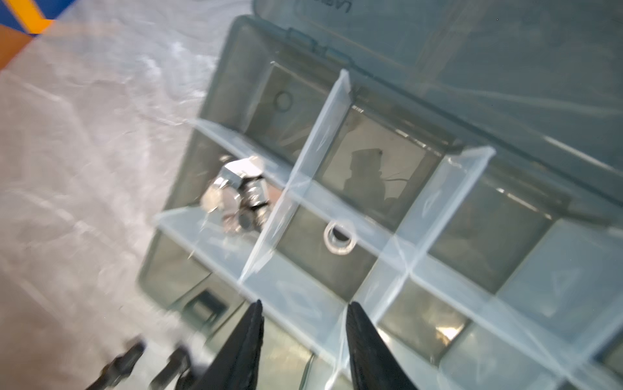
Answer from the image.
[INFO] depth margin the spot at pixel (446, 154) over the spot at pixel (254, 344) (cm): 6.3
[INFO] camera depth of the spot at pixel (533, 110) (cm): 13.3
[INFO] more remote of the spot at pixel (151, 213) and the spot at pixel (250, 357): spot at pixel (151, 213)
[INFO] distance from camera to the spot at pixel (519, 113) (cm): 13.5
